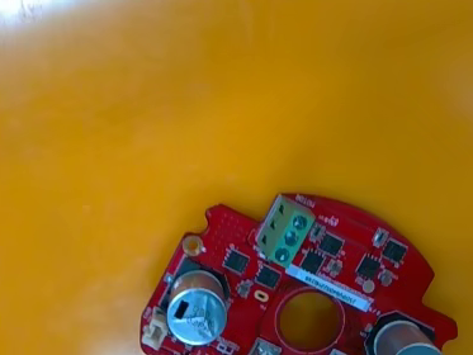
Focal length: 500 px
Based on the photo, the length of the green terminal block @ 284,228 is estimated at 18mm.
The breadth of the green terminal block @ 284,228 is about 12mm.
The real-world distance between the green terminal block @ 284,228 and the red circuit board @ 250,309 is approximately 27mm.
